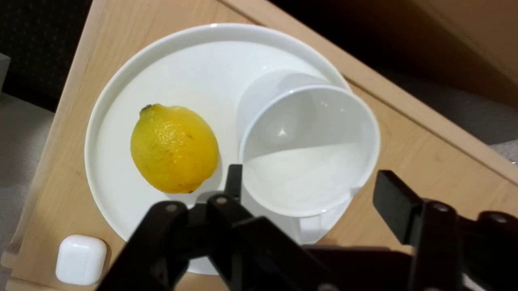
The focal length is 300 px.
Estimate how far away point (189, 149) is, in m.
0.220
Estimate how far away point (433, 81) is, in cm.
60.1
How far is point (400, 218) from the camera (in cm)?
13.6
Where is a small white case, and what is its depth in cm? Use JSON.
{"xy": [80, 259], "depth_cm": 30.9}
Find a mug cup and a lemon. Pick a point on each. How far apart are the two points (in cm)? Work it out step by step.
Mug cup: at (283, 117), depth ≈ 26.0 cm
Lemon: at (174, 150), depth ≈ 21.7 cm
Gap in the image plane ≈ 8.8 cm
Depth gap = 26.0 − 21.7 = 4.3 cm
Straight-line distance = √(gap in the image plane² + depth gap²) = √(8.8² + 4.3²) = 9.8 cm
